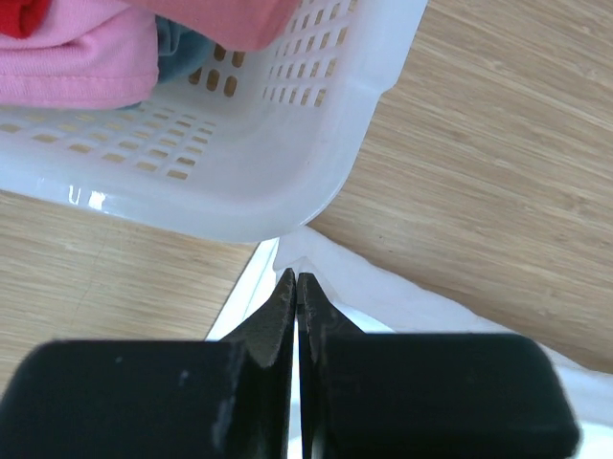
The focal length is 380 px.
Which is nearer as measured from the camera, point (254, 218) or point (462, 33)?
point (254, 218)

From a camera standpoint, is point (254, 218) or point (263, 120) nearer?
point (254, 218)

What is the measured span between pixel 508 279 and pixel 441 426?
0.893 feet

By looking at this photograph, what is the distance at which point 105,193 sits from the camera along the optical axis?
0.371 feet

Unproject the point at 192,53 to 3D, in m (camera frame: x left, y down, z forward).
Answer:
(0.055, -0.086, 0.179)

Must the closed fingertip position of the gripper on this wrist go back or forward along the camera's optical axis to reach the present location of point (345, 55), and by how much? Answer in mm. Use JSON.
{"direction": "back", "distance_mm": 34}

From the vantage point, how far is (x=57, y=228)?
0.215 metres

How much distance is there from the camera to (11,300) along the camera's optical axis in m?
0.223

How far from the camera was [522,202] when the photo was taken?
25.1 cm

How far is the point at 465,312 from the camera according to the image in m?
0.267

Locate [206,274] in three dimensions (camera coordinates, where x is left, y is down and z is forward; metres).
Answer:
(0.063, 0.027, 0.235)

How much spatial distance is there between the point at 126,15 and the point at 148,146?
1.69 inches

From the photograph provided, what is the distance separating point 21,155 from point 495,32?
242 mm

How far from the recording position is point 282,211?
0.123 m

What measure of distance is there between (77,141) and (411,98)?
0.177 m

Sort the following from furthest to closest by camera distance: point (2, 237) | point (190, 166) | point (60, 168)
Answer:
point (2, 237) > point (190, 166) > point (60, 168)

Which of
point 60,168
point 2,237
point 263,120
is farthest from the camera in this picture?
point 2,237

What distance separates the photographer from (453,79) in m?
0.223

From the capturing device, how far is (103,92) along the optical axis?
128 mm

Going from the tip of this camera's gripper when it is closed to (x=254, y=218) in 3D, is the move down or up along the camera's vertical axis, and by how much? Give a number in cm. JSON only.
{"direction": "up", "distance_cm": 2.2}

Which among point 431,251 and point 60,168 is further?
point 431,251

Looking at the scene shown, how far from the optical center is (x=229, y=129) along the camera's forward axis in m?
0.189

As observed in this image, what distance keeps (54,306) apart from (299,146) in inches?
7.68

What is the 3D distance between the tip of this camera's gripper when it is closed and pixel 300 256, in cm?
8.8

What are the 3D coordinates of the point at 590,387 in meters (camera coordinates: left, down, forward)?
(-0.229, 0.127, 0.301)

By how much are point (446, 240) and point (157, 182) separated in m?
0.194

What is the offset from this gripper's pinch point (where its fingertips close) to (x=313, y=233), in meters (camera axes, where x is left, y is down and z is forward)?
(-0.007, -0.017, 0.086)
